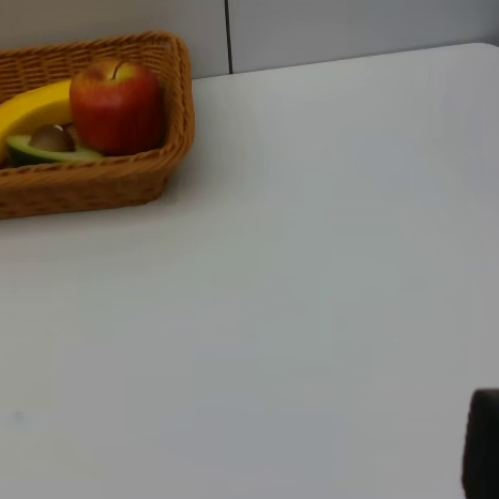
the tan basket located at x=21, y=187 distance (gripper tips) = 398mm
